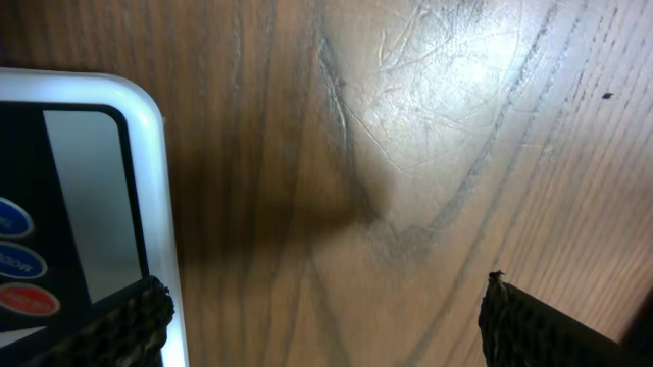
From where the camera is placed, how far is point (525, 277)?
0.162 meters

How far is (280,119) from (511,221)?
110 mm

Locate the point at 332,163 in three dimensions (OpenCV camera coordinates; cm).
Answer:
(0.1, -0.7, 11.6)

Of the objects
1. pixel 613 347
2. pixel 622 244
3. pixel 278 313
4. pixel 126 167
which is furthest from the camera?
pixel 622 244

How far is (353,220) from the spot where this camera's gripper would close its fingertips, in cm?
3.9

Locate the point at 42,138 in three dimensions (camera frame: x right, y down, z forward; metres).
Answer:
(-0.069, -0.011, 0.079)

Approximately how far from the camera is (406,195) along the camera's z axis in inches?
5.03

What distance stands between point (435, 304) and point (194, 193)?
0.119 metres

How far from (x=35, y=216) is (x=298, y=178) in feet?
0.241

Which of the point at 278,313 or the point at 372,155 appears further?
the point at 278,313

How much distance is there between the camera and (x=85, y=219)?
0.295ft

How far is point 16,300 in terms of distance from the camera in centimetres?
9.3

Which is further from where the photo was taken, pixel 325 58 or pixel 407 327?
pixel 407 327

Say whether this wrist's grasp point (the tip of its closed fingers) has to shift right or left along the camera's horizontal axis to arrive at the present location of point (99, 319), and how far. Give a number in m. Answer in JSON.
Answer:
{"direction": "left", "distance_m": 0.047}

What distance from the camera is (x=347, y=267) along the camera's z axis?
13.7 cm

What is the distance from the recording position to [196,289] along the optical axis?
127mm

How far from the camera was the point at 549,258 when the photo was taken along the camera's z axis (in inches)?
6.26

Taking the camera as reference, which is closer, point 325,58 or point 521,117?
point 325,58

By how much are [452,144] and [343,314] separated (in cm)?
8.7

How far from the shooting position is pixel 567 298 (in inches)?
6.89

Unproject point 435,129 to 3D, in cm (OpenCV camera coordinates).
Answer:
(3.8, -1.9, 11.9)

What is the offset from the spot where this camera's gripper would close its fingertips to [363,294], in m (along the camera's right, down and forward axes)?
(0.016, 0.015, 0.050)

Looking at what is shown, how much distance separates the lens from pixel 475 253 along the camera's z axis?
0.148m

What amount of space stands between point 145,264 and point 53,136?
0.044 metres

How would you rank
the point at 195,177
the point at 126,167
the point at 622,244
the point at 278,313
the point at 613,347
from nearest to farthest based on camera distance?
the point at 613,347 < the point at 126,167 < the point at 195,177 < the point at 278,313 < the point at 622,244

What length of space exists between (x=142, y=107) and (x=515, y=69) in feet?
0.391

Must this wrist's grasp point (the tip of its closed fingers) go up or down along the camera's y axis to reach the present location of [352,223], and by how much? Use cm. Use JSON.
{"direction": "up", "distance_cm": 1.8}
